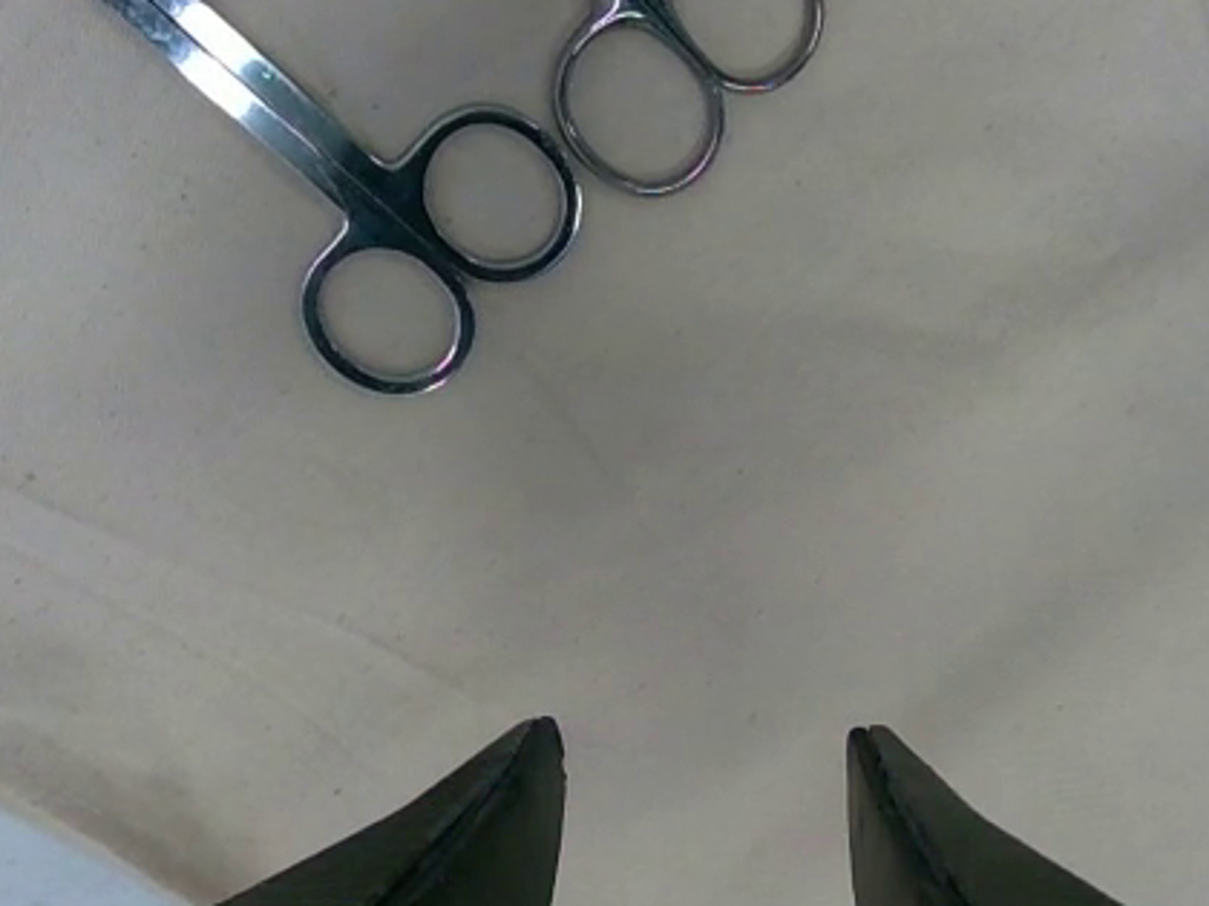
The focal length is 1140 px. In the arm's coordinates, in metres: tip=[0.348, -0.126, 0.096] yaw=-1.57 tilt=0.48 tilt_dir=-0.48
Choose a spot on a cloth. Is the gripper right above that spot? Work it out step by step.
Cloth: at (1132, 389)
Going straight down, the gripper lands at: (629, 531)
Offset right in the picture: about 0.103 m
Offset up in the picture: about 0.021 m
Picture right, in the arm's axes = (cos(yaw), sin(yaw)) = (cos(-1.57), sin(-1.57)) = (0.001, -1.000)
Picture up, in the arm's axes = (-sin(yaw), cos(yaw)) = (1.000, 0.001)
Move = offset right * picture right + offset up * picture up = 0.103 * (0.001, -1.000) + 0.021 * (1.000, 0.001) = (0.021, -0.103) m
Goal = tip + move = (0.348, -0.126) + (0.021, -0.103) = (0.369, -0.229) m
Distance to move = sqrt(0.021^2 + (-0.103)^2) = 0.105 m
Lined up (within 0.02 m)? 0.105 >= 0.02, so no
